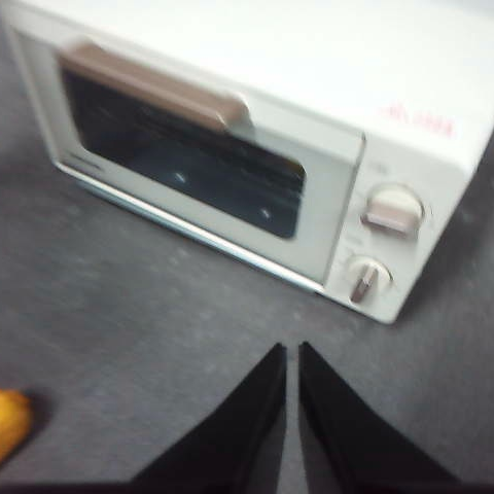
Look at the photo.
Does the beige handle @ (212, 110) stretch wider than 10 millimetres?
yes
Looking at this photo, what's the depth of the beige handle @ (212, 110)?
0.285 metres
